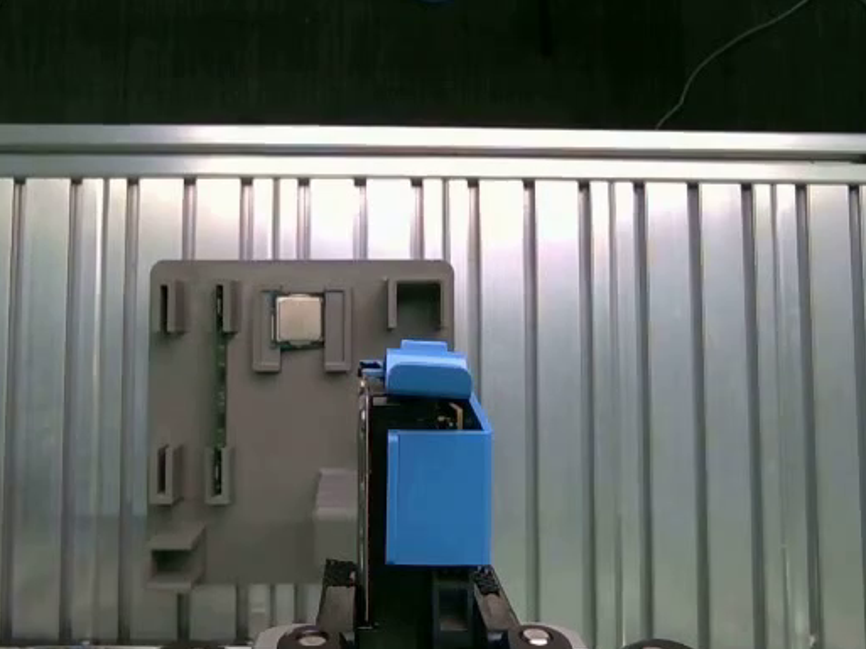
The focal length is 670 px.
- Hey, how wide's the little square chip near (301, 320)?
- It measures about 3.0 cm.
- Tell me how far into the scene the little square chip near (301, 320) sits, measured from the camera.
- Approximately 44.1 cm.
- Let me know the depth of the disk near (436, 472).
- It's about 12.4 cm away.
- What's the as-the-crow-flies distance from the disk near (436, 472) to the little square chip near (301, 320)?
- About 32.3 cm apart.
